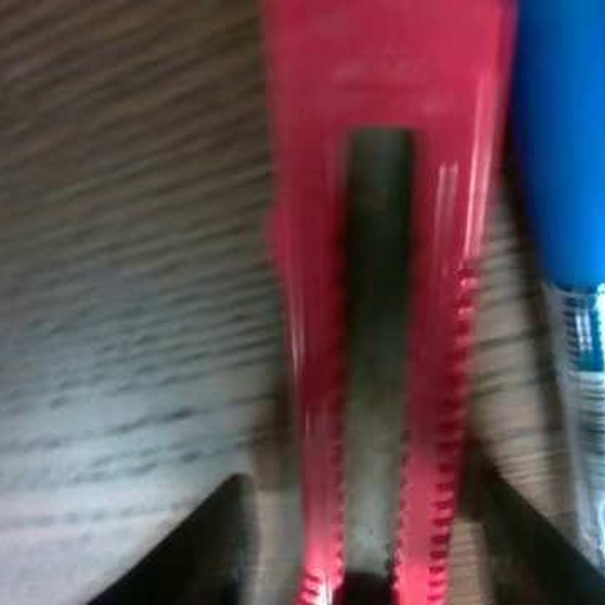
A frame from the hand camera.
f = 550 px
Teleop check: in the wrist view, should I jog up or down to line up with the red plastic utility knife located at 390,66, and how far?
Up: 7.0 centimeters.

